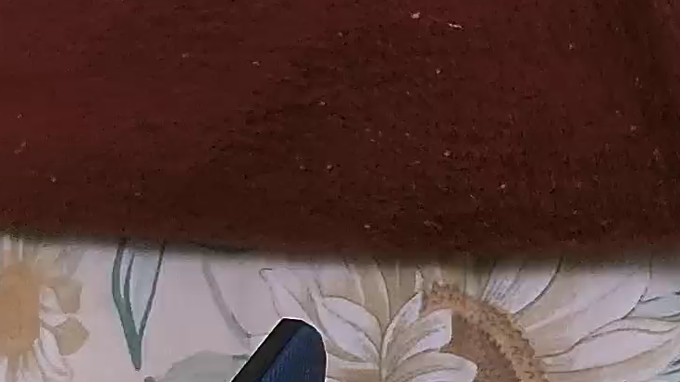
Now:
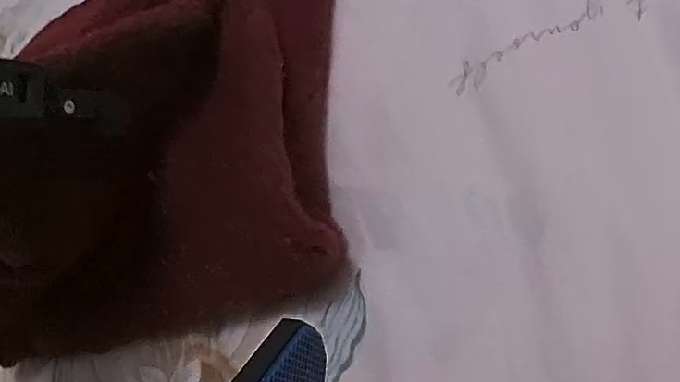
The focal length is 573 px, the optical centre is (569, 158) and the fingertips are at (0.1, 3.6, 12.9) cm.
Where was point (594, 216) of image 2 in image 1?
out of view
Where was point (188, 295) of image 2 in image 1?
[483, 212]
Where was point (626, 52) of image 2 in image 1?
out of view
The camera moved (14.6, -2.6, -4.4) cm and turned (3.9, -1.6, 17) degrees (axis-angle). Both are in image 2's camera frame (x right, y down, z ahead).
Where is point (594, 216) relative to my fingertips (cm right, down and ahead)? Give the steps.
Match in image 1: out of view, so can't triangulate
Depth ≈ 20.9 cm
Right of the camera = (x - centre x) · depth / focal length = (594 - 569) · 20.9 / 573 = 0.9 cm
Down from the camera = (y - centre y) · depth / focal length = (216 - 158) · 20.9 / 573 = 2.1 cm
Offset = (right, down, depth) - fingertips = (0.9, 2.1, 20.9) - (0.1, 3.6, 12.9) = (0.8, -1.5, 8.0) cm
Between the fingers? no
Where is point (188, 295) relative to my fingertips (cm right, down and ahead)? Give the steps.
Match in image 1: (483, 212)
Lens distortion: too large to triangulate
Depth ≈ 20.5 cm
Right of the camera ≈ -16.7 cm
Down from the camera ≈ 6.0 cm
Offset = (right, down, depth) - fingertips = (-16.7, 6.0, 20.5) - (0.1, 3.6, 12.9) = (-16.8, 2.4, 7.6) cm
Between the fingers? no
